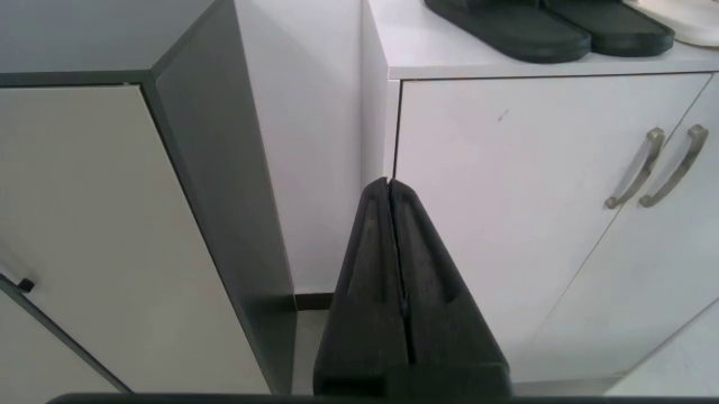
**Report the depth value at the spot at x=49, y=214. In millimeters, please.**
Roughly 320mm from the viewpoint.

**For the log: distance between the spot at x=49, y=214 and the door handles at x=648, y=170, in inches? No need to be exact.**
My estimate is 20in.

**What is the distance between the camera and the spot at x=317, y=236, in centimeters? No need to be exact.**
The depth is 71cm.

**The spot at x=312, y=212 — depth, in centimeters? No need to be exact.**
About 67cm from the camera.

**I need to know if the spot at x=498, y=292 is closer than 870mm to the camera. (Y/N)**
Y.

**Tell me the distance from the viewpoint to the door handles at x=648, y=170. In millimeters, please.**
Estimated at 303mm.

